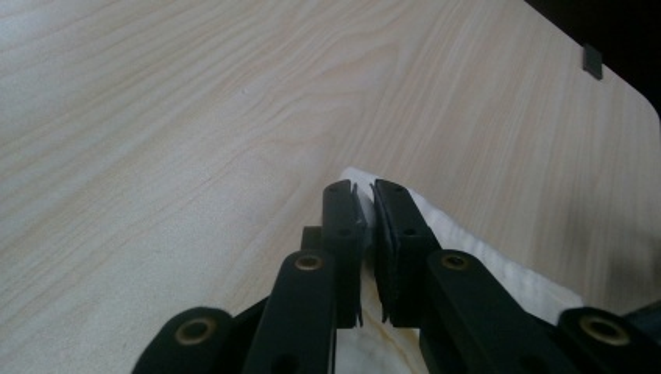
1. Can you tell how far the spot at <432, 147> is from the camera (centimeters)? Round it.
Around 19 cm
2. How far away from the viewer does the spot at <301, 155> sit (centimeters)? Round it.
Around 16 cm
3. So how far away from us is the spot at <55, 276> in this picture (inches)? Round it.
Around 4 in
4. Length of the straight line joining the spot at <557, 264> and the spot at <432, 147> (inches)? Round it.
Around 4 in
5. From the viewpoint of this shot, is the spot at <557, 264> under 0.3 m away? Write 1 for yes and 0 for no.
1
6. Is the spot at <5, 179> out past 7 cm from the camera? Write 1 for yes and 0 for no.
1
